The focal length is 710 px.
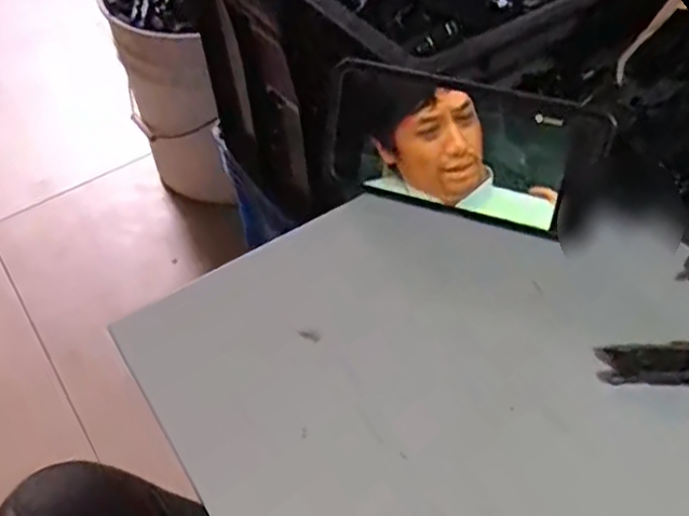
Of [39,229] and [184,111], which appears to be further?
[39,229]

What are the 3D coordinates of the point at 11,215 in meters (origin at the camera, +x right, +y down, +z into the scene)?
(-0.612, -0.078, 1.309)

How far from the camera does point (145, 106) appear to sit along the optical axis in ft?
3.738

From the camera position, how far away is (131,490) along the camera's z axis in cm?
52.6

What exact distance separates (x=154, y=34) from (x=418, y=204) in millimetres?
702

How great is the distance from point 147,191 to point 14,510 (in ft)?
2.934

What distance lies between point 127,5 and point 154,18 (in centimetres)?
6.7

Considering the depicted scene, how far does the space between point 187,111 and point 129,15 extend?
0.514 feet

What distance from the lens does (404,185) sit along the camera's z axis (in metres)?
0.448

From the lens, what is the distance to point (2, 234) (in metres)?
1.322

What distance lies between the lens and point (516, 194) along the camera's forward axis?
42.5 cm

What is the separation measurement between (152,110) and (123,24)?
15.6 cm

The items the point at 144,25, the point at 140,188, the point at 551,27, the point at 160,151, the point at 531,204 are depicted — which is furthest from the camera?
the point at 140,188

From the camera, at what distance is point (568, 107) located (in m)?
0.400

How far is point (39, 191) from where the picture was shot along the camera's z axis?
1.322 metres

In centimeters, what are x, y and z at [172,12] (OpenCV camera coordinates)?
(-24.3, -34.7, 100.7)

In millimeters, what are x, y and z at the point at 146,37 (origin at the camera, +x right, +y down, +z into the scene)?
(-282, -314, 1012)

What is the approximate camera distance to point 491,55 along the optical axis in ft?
1.559

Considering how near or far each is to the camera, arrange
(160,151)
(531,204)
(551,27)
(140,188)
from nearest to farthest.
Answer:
(531,204)
(551,27)
(160,151)
(140,188)

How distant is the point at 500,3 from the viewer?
579 millimetres

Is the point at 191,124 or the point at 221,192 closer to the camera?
the point at 191,124

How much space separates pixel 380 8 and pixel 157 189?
2.523 feet

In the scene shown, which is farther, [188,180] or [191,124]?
[188,180]
